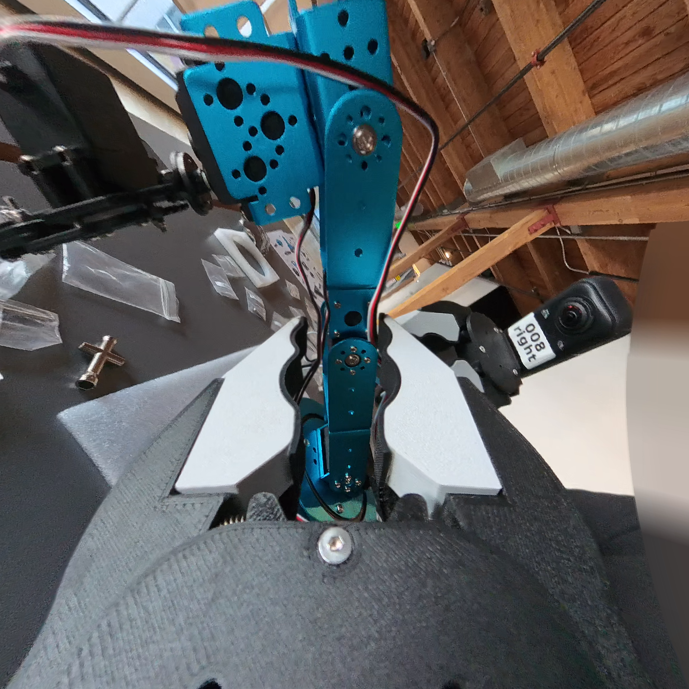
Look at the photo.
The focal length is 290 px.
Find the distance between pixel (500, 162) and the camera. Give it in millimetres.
Approximately 2901 mm.
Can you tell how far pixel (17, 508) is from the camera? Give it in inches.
Approximately 5.2 in.
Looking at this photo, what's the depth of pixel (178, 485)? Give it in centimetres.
Approximately 6.4 cm.
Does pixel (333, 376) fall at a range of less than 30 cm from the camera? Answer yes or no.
Yes.
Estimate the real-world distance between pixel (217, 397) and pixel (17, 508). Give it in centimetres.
Approximately 13.5 cm.
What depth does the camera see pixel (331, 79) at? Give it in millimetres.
Approximately 86 mm.
